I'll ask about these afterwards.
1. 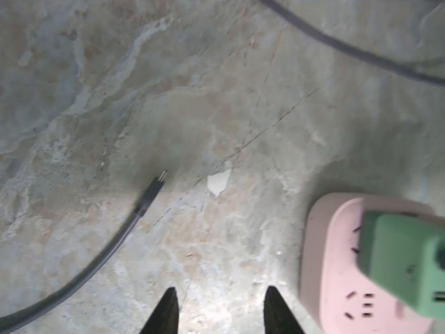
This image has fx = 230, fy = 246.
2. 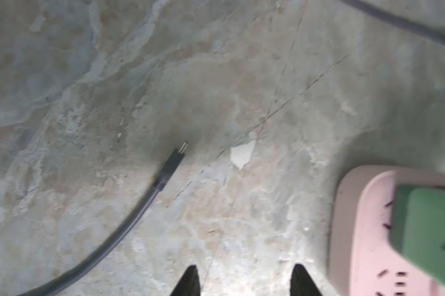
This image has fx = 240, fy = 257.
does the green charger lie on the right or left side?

right

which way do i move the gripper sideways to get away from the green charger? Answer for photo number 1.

left

